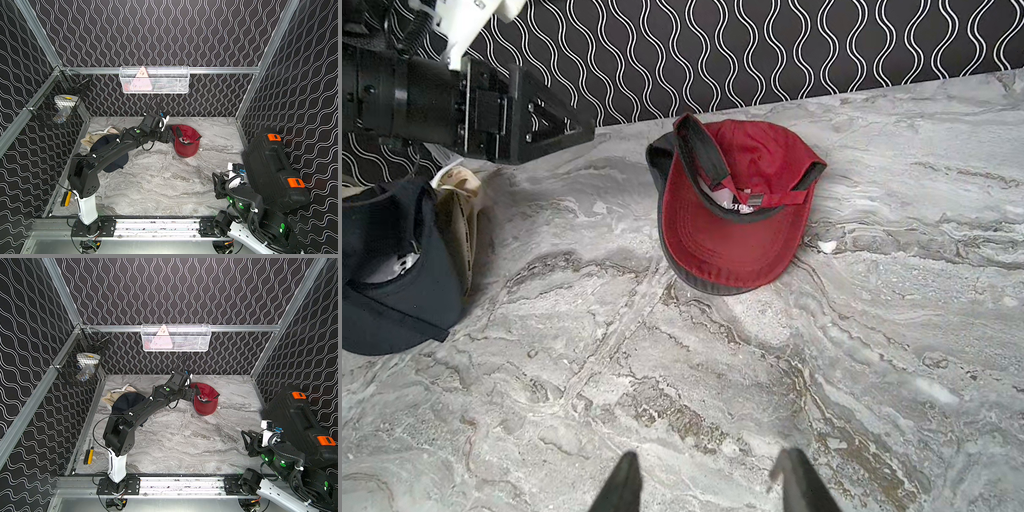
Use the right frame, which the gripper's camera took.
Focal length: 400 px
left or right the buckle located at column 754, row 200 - Right.
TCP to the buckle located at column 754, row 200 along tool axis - 41.4 cm.
